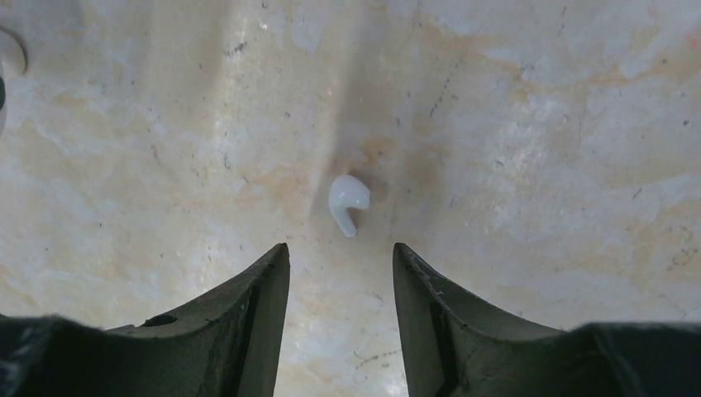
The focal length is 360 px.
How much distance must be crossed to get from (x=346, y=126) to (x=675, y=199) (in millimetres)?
134

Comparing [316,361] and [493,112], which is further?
[316,361]

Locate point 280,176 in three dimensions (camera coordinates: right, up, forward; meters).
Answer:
(-0.033, 0.012, 0.169)

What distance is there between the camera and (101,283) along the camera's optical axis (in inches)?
8.77

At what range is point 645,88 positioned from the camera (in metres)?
0.127

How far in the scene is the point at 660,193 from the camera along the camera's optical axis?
5.46 inches

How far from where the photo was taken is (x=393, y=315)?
0.187 m

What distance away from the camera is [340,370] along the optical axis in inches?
8.25

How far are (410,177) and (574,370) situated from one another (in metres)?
0.123

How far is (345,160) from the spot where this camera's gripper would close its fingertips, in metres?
0.040

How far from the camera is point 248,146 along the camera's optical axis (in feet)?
0.546

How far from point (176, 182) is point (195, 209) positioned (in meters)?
0.017

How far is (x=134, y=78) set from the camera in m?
0.165

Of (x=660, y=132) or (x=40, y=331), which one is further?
(x=660, y=132)

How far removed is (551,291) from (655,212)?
0.172 feet

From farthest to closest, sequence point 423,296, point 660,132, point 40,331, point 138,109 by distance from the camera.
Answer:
point 138,109 > point 660,132 > point 423,296 > point 40,331

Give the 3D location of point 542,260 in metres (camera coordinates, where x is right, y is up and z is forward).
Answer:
(0.086, -0.026, 0.159)

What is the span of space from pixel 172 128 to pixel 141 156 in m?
0.026

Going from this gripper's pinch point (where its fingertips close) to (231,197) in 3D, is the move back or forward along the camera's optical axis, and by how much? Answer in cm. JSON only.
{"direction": "forward", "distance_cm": 3.0}

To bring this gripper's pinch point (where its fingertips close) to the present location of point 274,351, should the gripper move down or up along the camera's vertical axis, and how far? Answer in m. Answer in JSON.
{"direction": "down", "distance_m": 0.028}

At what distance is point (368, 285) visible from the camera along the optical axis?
0.599 ft

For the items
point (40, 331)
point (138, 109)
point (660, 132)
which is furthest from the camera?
point (138, 109)

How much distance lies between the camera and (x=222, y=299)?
86 millimetres

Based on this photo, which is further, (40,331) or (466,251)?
(466,251)

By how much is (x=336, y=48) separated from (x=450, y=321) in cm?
11.3

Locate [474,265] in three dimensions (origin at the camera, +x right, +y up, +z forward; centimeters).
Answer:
(5.8, -3.0, 16.7)

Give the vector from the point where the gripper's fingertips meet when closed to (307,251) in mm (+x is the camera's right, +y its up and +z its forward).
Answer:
(-18, -5, 33)
